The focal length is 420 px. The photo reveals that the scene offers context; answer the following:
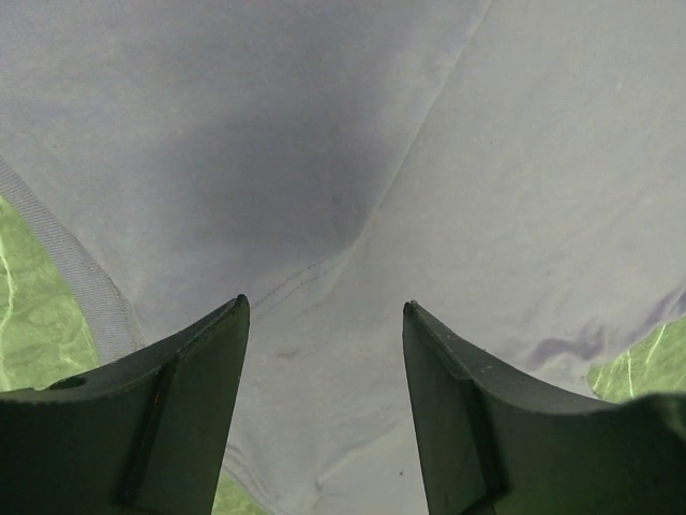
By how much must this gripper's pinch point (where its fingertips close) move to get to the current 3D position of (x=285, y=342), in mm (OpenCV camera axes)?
(-24, 26, 74)

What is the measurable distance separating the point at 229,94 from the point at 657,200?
27.0 cm

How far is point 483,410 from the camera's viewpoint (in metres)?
0.066

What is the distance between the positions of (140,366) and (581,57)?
0.791 feet

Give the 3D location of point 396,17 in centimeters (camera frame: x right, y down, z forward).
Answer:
(2.3, -10.3, 17.7)

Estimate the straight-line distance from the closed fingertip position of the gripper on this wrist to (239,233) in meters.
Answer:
0.066

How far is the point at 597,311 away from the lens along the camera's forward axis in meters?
0.292

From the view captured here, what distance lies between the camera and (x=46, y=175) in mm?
160

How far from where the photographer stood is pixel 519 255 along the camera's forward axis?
9.83 inches

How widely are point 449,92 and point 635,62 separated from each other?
0.369 feet

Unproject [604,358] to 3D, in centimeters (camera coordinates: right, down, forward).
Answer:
(20.1, 7.5, 31.7)

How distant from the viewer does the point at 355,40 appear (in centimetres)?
17.5

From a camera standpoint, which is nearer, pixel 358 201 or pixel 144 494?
pixel 144 494

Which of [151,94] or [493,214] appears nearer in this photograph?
[151,94]

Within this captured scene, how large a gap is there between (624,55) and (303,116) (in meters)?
0.176

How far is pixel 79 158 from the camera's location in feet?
0.528

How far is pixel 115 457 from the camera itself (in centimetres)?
6.5

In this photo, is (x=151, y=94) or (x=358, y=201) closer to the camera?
(x=151, y=94)

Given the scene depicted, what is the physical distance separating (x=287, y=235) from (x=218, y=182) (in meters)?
0.040

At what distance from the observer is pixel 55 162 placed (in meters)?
0.159

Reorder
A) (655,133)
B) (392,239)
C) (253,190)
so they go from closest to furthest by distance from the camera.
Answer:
1. (253,190)
2. (392,239)
3. (655,133)

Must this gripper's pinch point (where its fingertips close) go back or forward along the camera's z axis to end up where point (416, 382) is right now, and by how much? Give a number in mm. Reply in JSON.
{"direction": "back", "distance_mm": 25}

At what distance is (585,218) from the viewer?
255 mm

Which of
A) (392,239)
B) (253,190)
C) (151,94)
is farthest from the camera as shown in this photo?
(392,239)

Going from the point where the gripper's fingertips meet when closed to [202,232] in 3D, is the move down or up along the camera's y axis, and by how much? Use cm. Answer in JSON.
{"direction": "up", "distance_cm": 3.0}

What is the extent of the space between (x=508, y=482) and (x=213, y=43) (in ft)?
0.555

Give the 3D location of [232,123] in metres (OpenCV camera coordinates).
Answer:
(-0.045, -0.056, 0.173)
